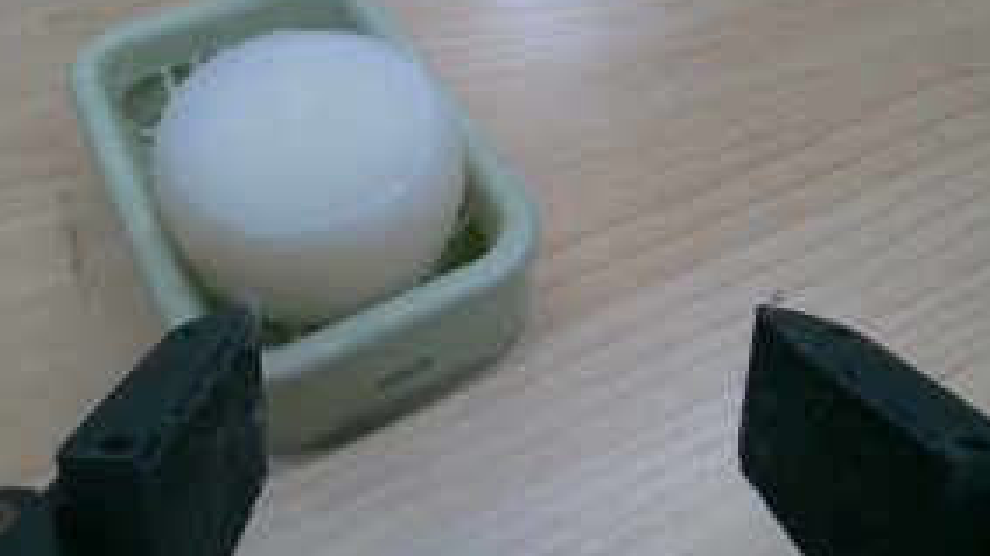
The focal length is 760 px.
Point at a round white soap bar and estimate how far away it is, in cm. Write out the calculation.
Location: (309, 145)
Opposite edges: (173, 230), (450, 112)
Size in pixels = sqrt((450 - 173)^2 + (230 - 112)^2) = 301 px
Real size: about 6.3 cm
Depth = focal length * real size / size in pixels = 760 * 6.3 / 301 = 15.9 cm
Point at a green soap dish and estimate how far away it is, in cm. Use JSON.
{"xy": [348, 368], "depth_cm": 15.8}
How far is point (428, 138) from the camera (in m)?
0.156
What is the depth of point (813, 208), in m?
0.214
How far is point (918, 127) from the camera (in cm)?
23.2
